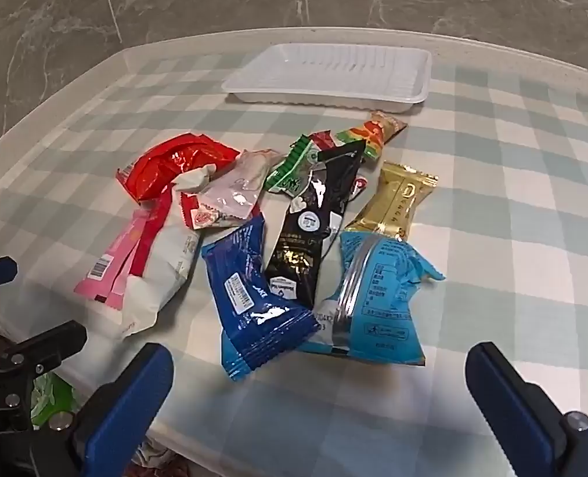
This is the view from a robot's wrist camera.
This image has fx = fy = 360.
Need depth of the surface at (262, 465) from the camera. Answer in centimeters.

It's roughly 17.1 centimeters from the lens.

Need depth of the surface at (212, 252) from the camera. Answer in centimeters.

24.7 centimeters.

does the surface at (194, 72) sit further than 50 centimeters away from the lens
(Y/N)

Y

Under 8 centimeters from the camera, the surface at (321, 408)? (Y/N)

N

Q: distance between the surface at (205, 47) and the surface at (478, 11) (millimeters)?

I'd say 514 millimeters.

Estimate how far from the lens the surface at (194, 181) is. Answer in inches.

Roughly 11.9 inches from the viewpoint.

